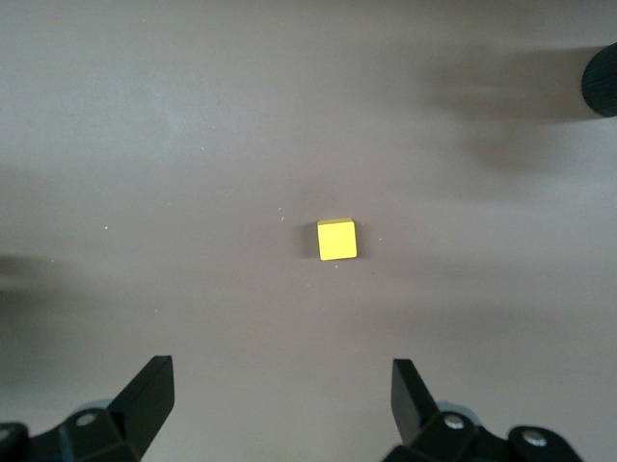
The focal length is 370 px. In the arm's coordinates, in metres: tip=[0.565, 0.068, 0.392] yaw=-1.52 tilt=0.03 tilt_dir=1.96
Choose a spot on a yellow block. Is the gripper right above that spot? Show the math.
Yellow block: at (335, 233)
Spot straight below the gripper: (309, 238)
Offset right in the image ≈ 0.036 m
Offset up in the image ≈ 0.015 m
Image right, in the arm's axes = (cos(yaw), sin(yaw)) = (cos(-1.52), sin(-1.52)) = (0.051, -0.999)
Image up, in the arm's axes = (-sin(yaw), cos(yaw)) = (0.999, 0.051)
Move = offset right × image right + offset up × image up = 0.036 × (0.051, -0.999) + 0.015 × (0.999, 0.051) = (0.017, -0.035) m
New position = tip + move = (0.565, 0.068) + (0.017, -0.035) = (0.582, 0.033) m
Length of the move = √(0.017² + (-0.035)²) = 0.039 m
Lined up (within 0.02 m)? 0.039 ≥ 0.02, so no
